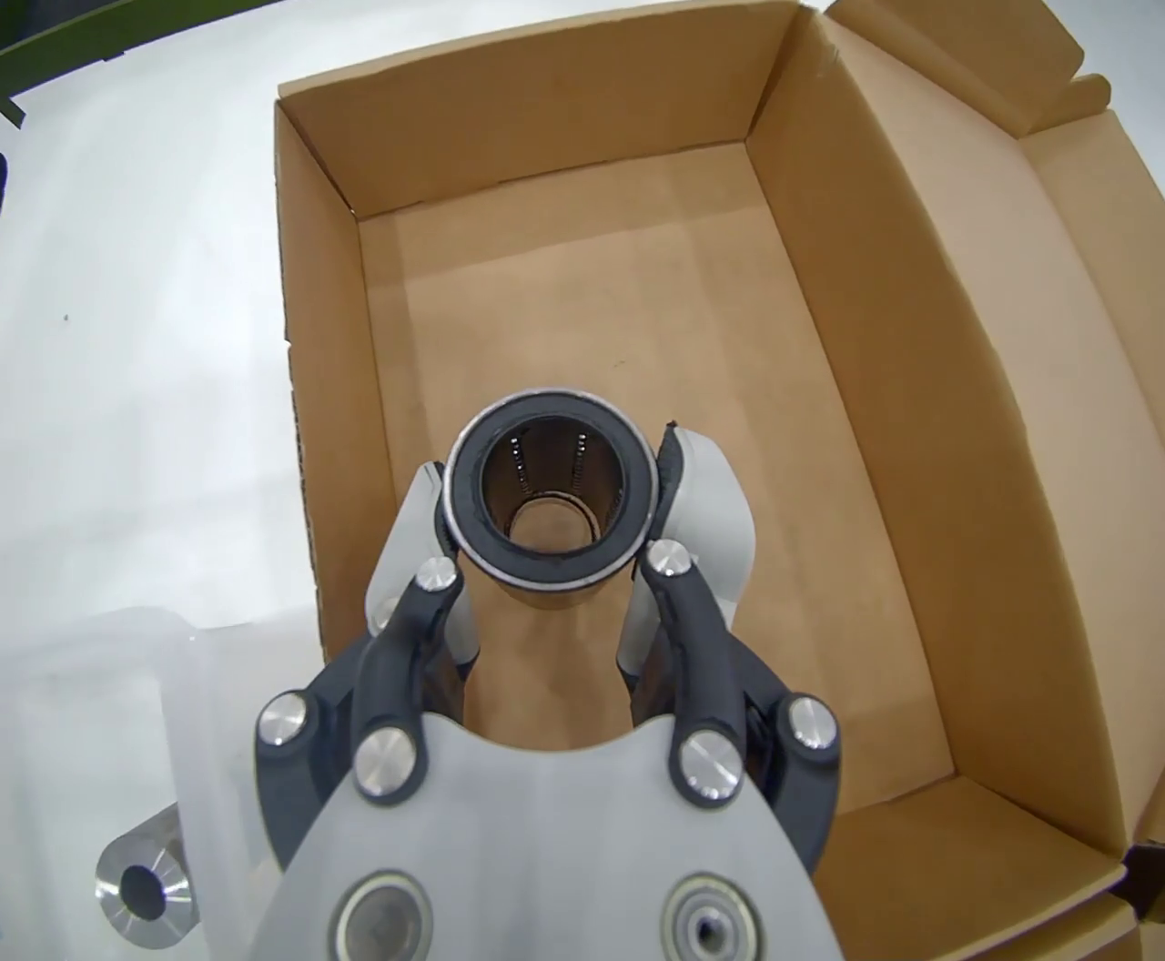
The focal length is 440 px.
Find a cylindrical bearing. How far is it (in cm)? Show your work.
Location: (553, 571)
Edges: (474, 418), (627, 563)
Span in the image = sqrt((627 - 474)**2 + (563 - 418)**2) = 211 px
True span ~ 5.3 cm
Distance = focal length * true span / span in the image = 440 * 5.3 / 211 = 11.1 cm
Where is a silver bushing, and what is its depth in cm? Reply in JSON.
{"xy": [147, 885], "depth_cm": 11.7}
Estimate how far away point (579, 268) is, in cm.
20.5
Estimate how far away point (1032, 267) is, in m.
0.162
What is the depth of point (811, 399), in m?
0.189
